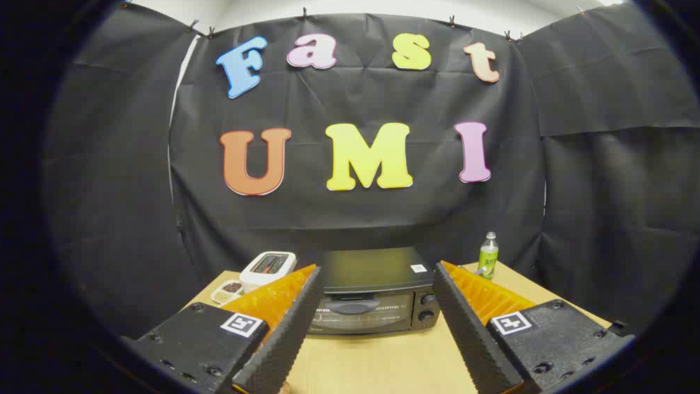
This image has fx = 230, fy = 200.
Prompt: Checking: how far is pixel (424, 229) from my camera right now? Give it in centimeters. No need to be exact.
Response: 87

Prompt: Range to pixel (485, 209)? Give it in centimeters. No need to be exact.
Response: 86

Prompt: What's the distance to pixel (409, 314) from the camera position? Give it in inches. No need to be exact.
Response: 16

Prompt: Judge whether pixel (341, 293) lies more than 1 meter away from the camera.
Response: No.

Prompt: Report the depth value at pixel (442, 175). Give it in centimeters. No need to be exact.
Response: 85

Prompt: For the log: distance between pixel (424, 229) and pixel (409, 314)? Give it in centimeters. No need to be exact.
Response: 51

